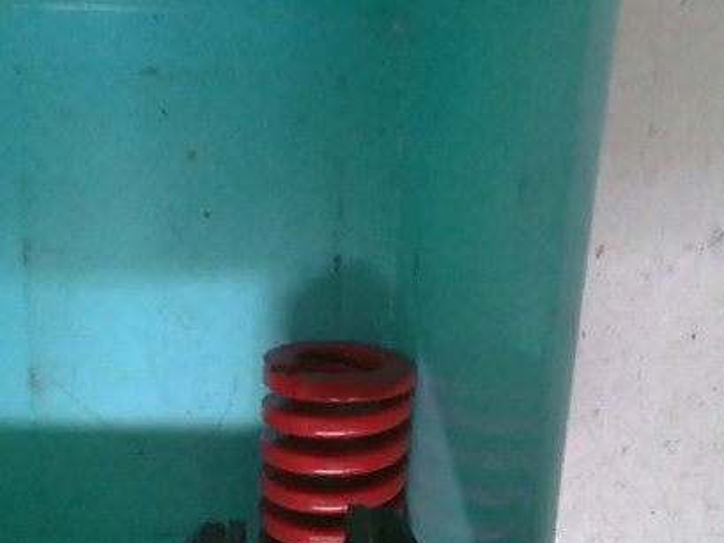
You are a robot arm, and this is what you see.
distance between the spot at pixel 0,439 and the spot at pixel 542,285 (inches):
5
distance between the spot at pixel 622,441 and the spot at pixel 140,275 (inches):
5
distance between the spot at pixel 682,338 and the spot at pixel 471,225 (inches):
3
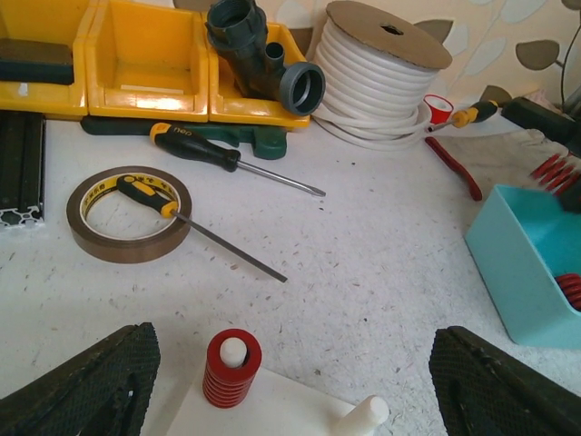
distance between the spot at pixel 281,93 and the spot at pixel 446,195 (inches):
9
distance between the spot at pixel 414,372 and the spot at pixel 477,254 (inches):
6
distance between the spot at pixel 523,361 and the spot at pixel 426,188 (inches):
9
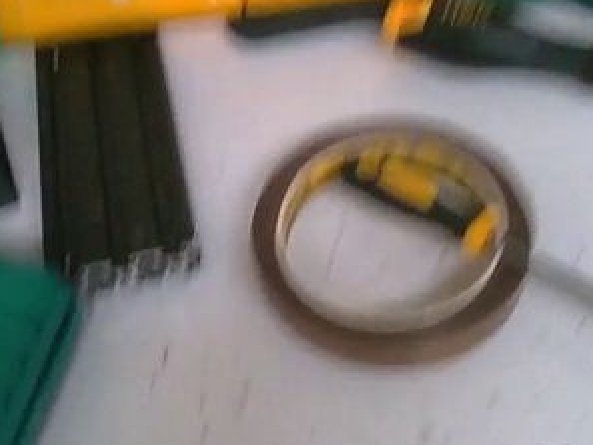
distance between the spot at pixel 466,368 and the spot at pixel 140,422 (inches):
5
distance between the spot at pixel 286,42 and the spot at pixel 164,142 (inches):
4
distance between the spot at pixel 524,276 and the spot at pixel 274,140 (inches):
5
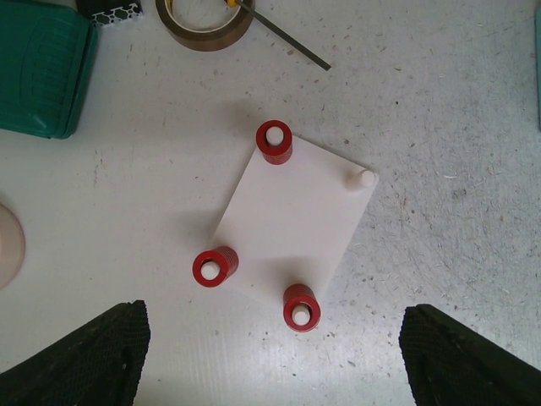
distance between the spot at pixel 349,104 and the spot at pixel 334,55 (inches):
2
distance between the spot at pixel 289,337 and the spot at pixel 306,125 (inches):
8
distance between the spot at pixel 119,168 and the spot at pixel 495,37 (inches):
16
